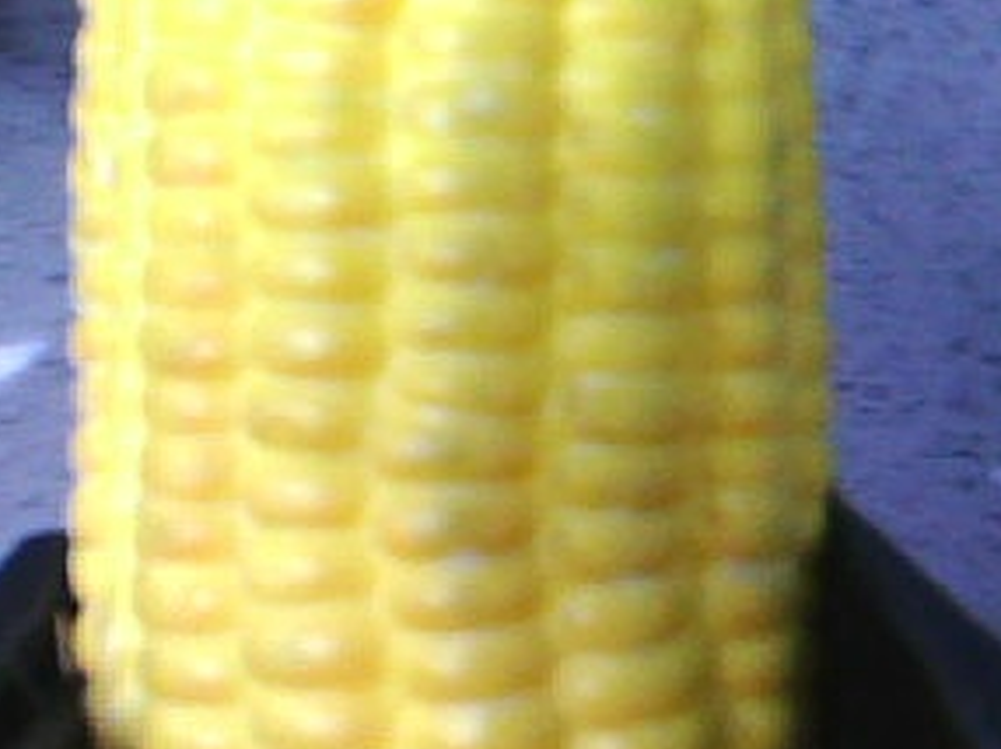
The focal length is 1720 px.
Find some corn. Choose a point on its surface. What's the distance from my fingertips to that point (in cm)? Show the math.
Where the fingertips would meet: pixel (453, 652), depth ≈ 11.7 cm
Corn: pixel (446, 218), depth ≈ 8.9 cm
Ahead = object depth - fingertip depth = 8.9 - 11.7 = -2.8 cm
Right of the fingertips ≈ -0.1 cm
Down from the fingertips ≈ -3.0 cm
Total distance = sqrt(ahead^2 + right^2 + down^2) = sqrt((-2.8)^2 + (-0.1)^2 + (-3.0)^2) = 4.1 cm
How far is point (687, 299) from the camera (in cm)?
9.4
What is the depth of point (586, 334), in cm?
9.1
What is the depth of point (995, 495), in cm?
28.6
